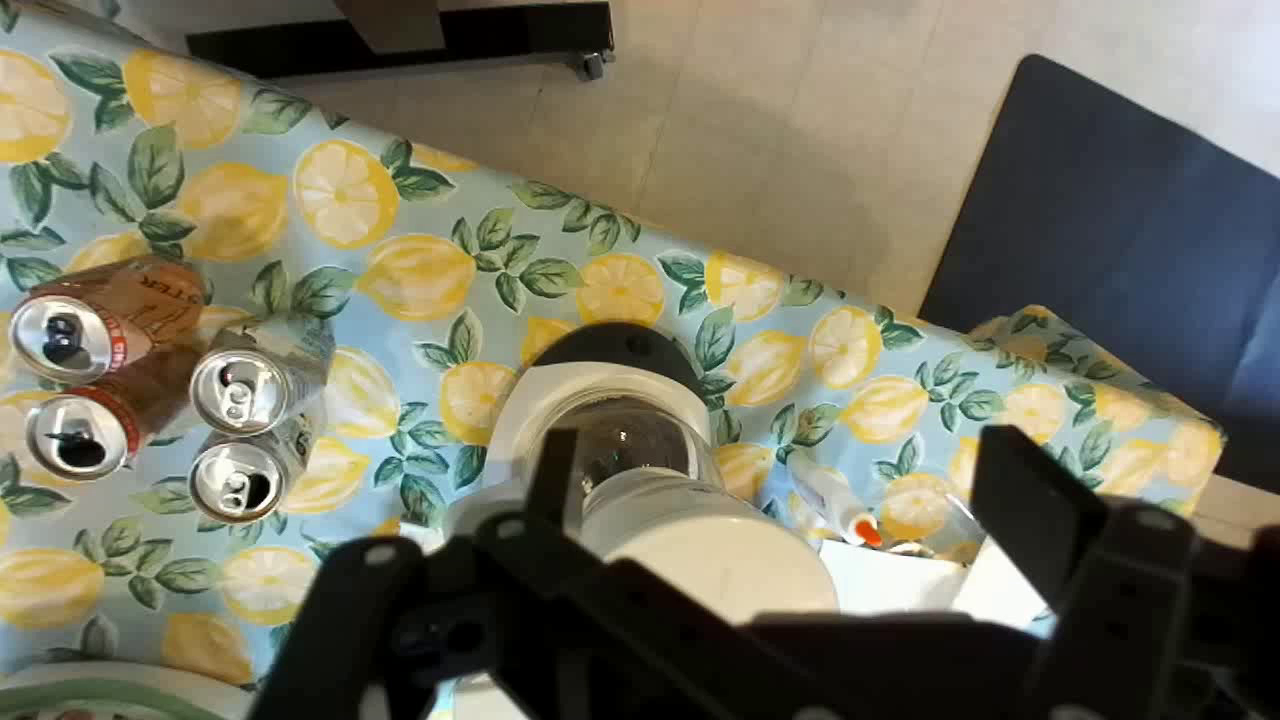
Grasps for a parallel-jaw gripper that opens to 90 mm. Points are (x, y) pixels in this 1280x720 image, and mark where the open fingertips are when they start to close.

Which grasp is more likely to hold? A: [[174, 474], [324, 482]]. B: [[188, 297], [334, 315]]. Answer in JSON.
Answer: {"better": "A", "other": "misses"}

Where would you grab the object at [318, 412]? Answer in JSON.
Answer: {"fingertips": [[180, 435], [321, 447]]}

